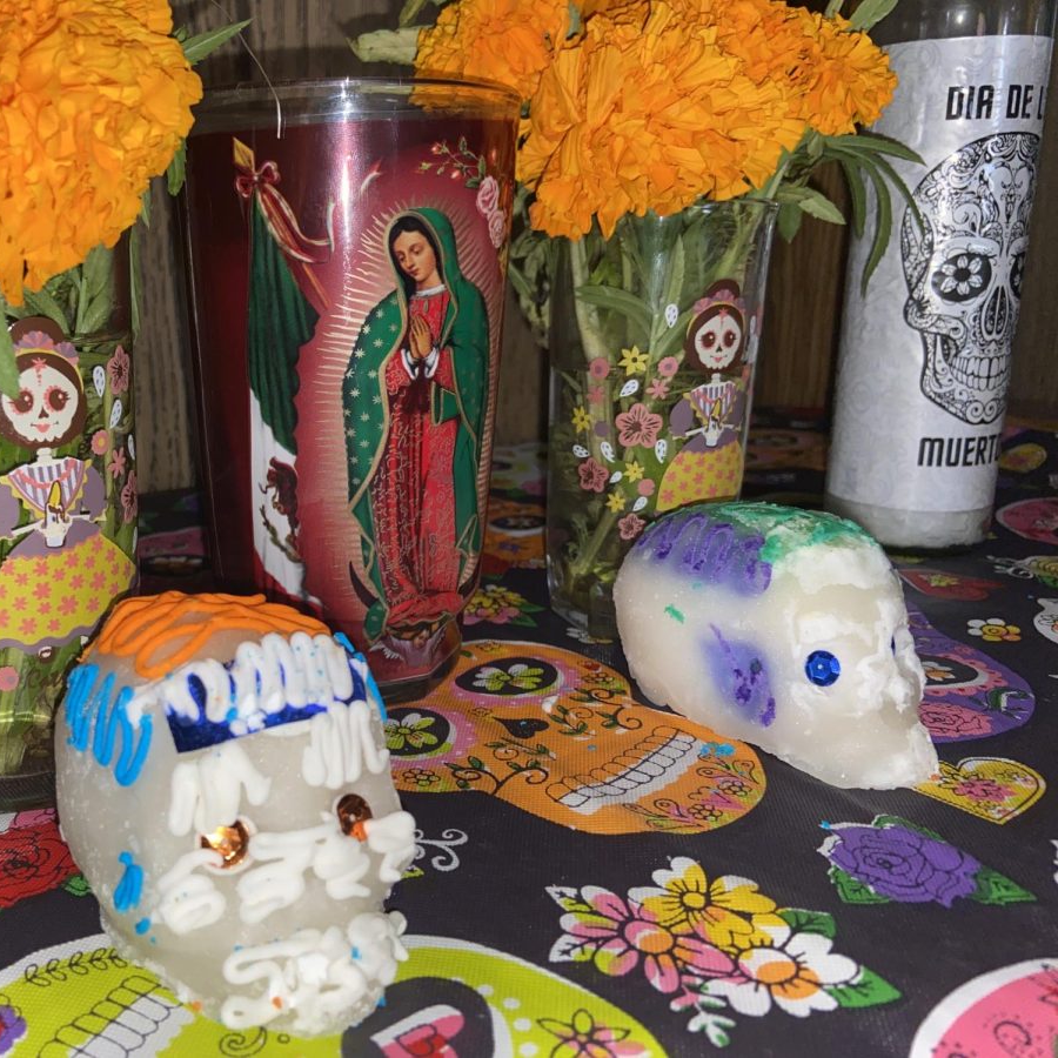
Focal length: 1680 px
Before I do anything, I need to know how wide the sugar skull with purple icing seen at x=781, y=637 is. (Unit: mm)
54 mm.
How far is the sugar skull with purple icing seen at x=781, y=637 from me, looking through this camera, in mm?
363 mm.
